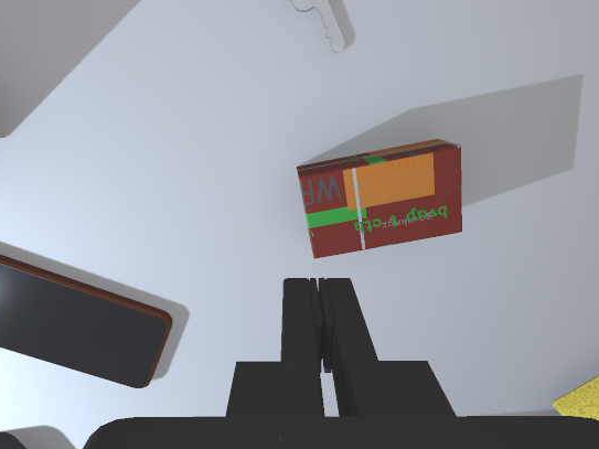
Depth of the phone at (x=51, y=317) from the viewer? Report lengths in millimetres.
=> 225 millimetres
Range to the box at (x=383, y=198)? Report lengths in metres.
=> 0.18 metres
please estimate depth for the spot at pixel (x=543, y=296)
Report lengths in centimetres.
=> 25 centimetres
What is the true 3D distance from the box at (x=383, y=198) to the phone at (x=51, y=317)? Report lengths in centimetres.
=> 23 centimetres
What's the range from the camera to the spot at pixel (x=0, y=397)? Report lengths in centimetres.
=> 26 centimetres
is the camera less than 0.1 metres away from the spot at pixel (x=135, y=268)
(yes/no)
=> no
